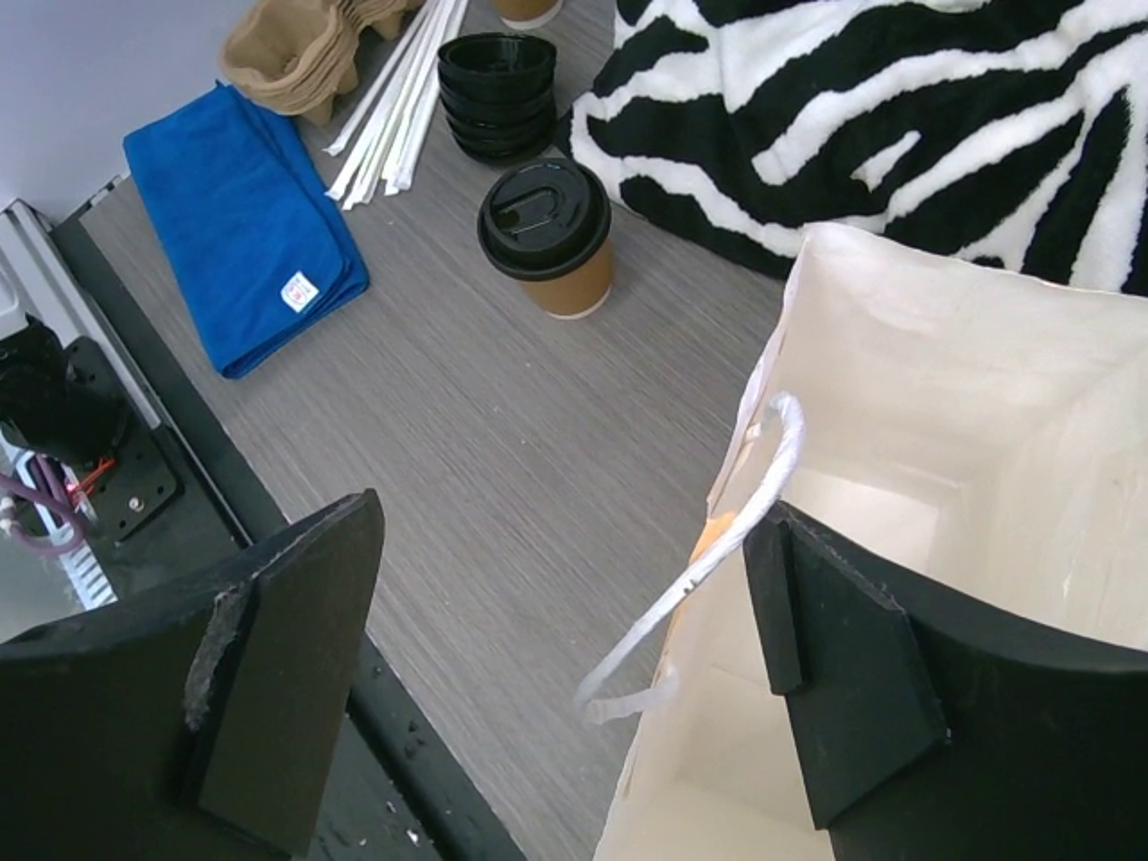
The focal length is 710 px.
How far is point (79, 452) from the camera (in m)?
0.55
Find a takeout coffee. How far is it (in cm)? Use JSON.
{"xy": [547, 234], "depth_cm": 43.8}
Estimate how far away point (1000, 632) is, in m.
0.08
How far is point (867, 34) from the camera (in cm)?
37.0
